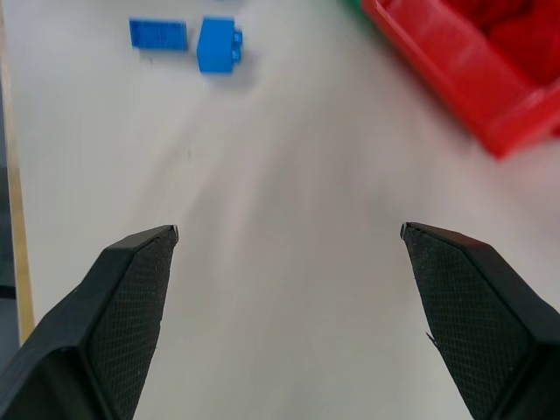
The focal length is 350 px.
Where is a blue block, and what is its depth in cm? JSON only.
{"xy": [220, 43], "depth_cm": 20.1}
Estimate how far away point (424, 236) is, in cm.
9.2
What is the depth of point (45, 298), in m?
0.145
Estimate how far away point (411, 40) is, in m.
0.182
